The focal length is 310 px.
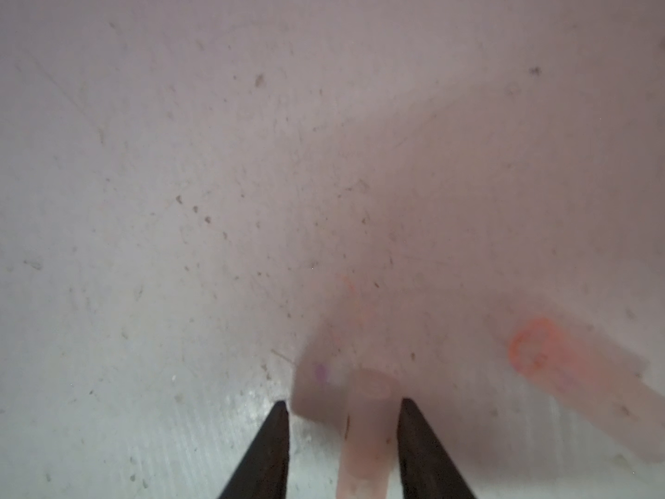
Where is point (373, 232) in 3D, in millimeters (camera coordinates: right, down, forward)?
(12, -5, 92)

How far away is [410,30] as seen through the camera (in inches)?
3.27

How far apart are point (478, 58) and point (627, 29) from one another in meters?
0.035

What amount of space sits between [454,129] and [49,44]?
13.0cm

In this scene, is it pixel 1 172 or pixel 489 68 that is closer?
pixel 489 68

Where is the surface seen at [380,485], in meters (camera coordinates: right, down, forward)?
(0.016, 0.072, 0.103)

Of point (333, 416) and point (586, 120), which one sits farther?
point (333, 416)

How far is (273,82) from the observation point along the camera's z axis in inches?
3.56

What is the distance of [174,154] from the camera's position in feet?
0.322

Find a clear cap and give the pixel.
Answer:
(363, 444)

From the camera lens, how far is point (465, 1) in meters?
0.080

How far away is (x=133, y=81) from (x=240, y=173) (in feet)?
0.143

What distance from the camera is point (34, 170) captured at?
0.107m

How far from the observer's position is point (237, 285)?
101mm

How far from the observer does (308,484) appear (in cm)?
10.8

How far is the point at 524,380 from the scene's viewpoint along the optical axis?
91 millimetres

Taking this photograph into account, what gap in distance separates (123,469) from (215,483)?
0.036 metres
